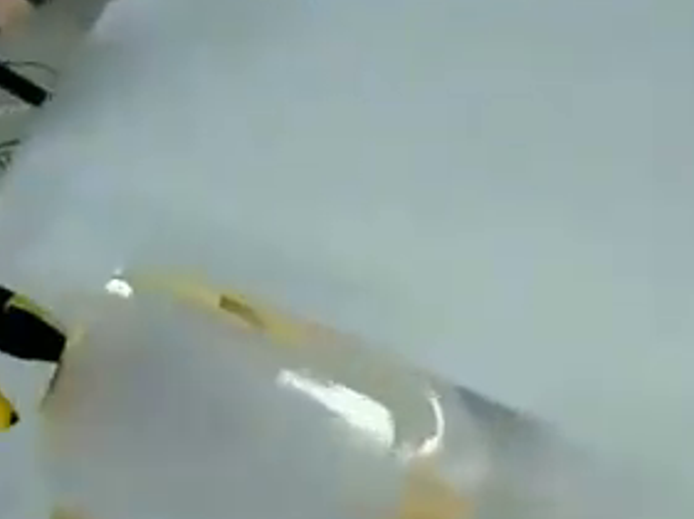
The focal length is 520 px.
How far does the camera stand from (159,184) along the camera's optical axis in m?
0.366

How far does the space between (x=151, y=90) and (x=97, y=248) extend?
0.545ft

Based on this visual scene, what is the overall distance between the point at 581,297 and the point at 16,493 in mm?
414

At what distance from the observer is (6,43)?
166.31 inches

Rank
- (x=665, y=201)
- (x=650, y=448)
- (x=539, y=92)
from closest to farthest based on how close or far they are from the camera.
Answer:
(x=650, y=448) → (x=665, y=201) → (x=539, y=92)

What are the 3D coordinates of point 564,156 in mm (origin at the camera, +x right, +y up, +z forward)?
(94, 48, 213)

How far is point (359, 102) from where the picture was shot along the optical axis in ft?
0.953

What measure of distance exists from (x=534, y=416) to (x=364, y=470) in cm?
7.2

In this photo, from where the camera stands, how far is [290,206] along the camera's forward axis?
0.283 meters

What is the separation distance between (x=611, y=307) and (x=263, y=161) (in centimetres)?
21.3

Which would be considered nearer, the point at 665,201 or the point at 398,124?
the point at 665,201

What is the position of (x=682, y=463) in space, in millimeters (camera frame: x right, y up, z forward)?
(116, -61, 141)

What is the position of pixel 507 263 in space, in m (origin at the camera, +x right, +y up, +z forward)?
(0.065, 0.000, 0.206)

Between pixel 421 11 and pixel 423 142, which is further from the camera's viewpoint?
pixel 421 11

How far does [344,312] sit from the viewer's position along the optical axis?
0.236 metres

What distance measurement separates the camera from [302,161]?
29.3cm

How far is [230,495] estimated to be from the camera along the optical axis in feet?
0.734

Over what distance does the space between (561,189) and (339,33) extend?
19.7cm

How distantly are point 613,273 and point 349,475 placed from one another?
0.437ft

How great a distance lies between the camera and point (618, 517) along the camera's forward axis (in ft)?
0.473

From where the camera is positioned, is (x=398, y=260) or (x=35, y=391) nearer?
(x=398, y=260)

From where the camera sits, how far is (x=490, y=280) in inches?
8.14

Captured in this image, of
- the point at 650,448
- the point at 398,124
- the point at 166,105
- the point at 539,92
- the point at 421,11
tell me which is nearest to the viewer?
the point at 650,448
